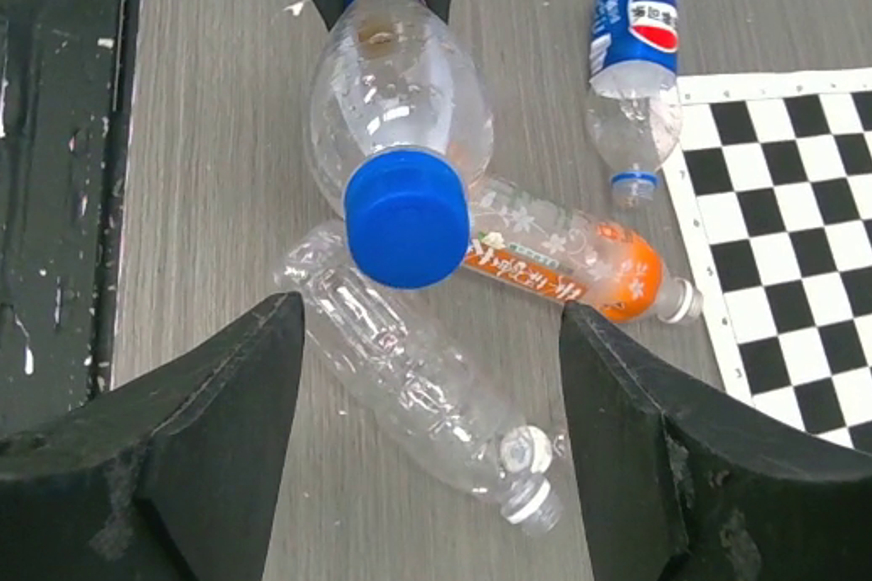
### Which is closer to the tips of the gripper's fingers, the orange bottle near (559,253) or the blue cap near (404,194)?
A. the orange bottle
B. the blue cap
B

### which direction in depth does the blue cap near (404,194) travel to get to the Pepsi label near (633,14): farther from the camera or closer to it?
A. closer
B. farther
B

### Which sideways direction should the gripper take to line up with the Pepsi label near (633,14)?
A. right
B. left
A

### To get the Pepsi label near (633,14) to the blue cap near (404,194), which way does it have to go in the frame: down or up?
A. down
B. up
A

